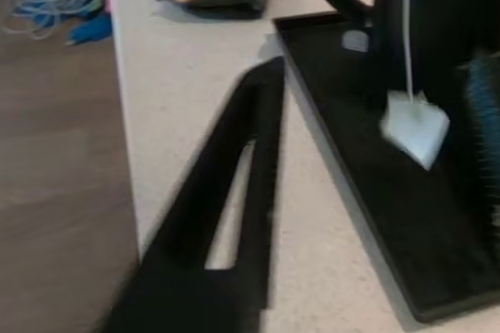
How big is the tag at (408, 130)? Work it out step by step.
Actual span ≈ 4.5 cm
Opposite edges: (397, 146), (429, 103)
Span in pixels = sqrt((429 - 397)^2 + (146 - 103)^2) = 54 px
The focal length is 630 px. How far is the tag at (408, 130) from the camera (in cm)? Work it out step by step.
Distance from the camera = focal length * actual span / span in pixels = 630 * 4.5 / 54 = 52.5 cm
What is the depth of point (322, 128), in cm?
54.1
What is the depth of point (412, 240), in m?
0.450
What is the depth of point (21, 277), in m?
1.352
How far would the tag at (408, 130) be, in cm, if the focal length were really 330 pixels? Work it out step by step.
Distance from the camera = focal length * actual span / span in pixels = 330 * 4.5 / 54 = 27.5 cm
